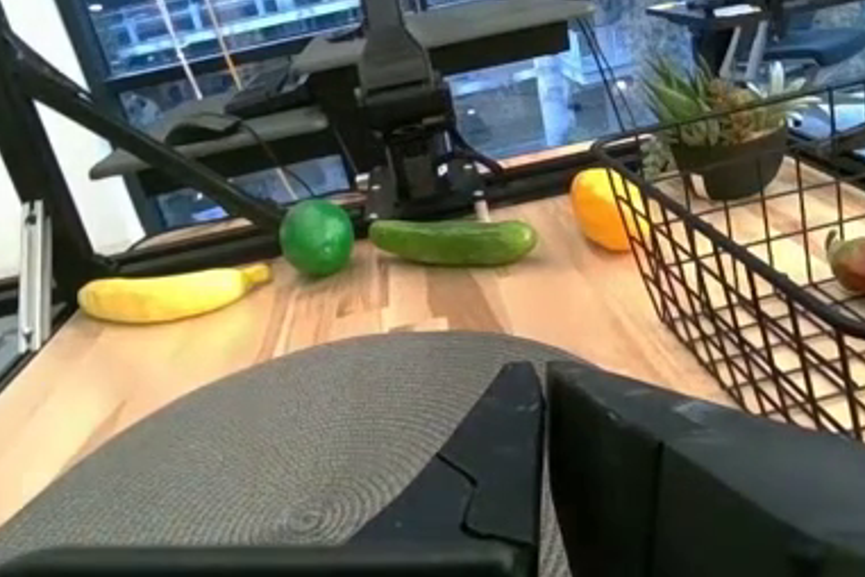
From the camera's view, to reach the small potted plant, which way must the green cucumber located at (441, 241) travel horizontally?
A) left
B) right
Answer: B
Is the green lime wider than a width of 0.03 m?
A) Yes
B) No
Answer: A
Vertically in the frame, which direction is the green lime from the small potted plant: down or up?
A) up
B) down
Answer: B
